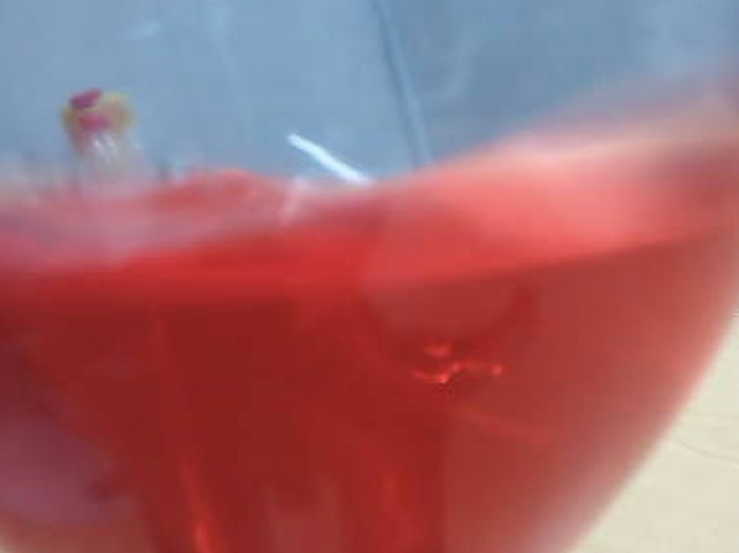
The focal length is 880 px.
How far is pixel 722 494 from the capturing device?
0.476m

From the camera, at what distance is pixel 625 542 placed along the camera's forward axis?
458mm

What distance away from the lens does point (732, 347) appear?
66.3 cm

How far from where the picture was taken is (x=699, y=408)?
22.73 inches

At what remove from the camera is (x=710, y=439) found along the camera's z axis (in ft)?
1.759

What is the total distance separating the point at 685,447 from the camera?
0.534 meters
